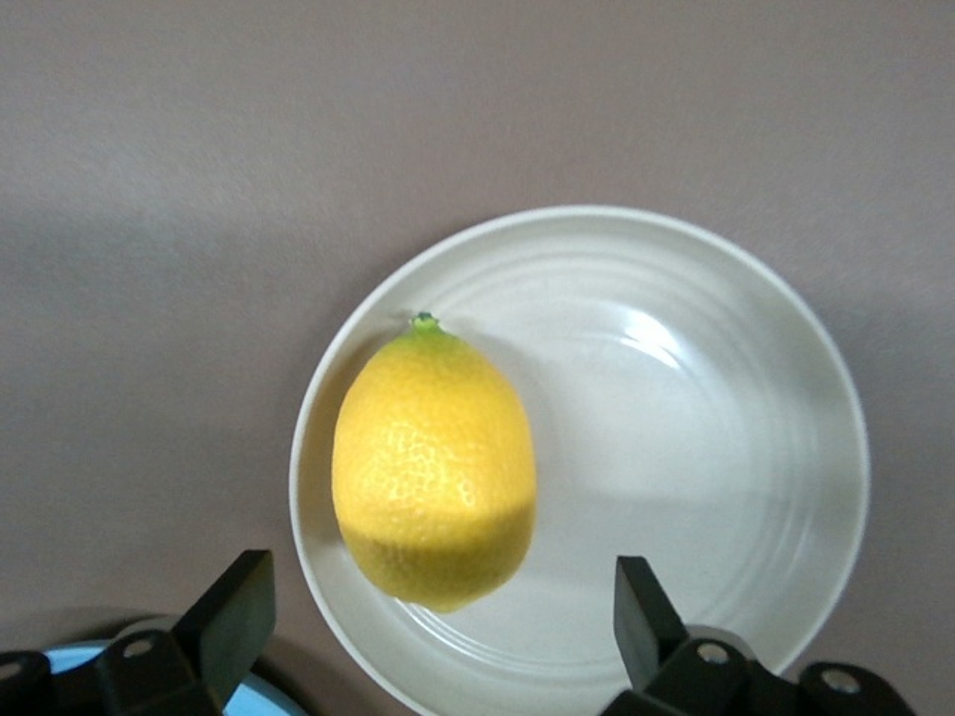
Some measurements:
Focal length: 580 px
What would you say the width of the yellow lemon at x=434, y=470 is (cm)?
7.1 cm
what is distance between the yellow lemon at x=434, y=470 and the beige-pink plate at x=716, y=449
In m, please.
0.113 m
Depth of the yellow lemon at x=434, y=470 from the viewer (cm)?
15.3 cm
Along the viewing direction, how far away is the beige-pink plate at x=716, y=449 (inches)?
8.3 in
